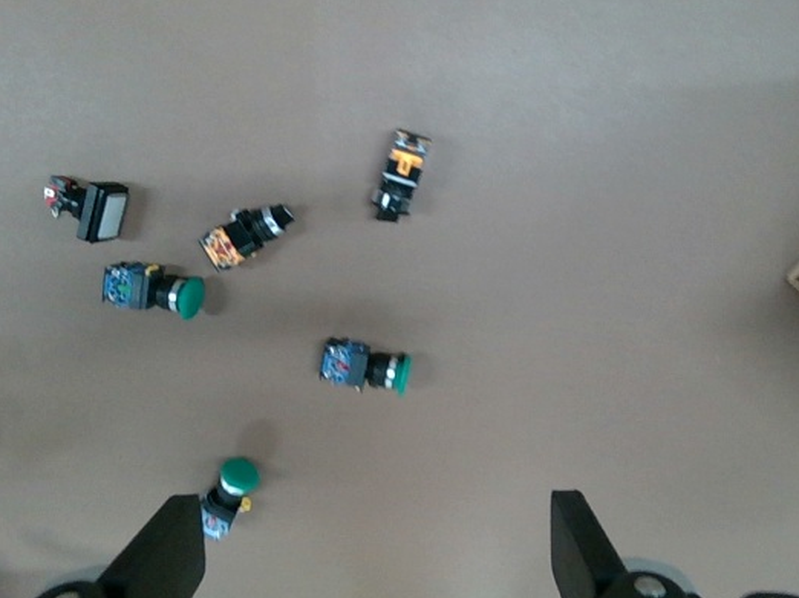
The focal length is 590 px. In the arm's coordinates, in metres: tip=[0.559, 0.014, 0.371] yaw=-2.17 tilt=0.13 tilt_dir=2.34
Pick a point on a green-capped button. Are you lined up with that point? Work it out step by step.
Green-capped button: at (233, 487)
Where the gripper would land: (410, 253)
Error right in the picture ≈ -0.168 m
Error up in the picture ≈ -0.214 m
Picture right, in the arm's axes = (cos(yaw), sin(yaw)) = (cos(-2.17), sin(-2.17)) = (-0.564, -0.826)
Picture up, in the arm's axes = (-sin(yaw), cos(yaw)) = (0.826, -0.564)
Move = error right × picture right + error up × picture up = -0.168 × (-0.564, -0.826) + (-0.214) × (0.826, -0.564) = (-0.082, 0.259) m
New position = tip + move = (0.559, 0.014) + (-0.082, 0.259) = (0.477, 0.273) m
Length of the move = √((-0.082)² + 0.259²) = 0.272 m
Lined up (within 0.02 m)? 0.272 ≥ 0.02, so no
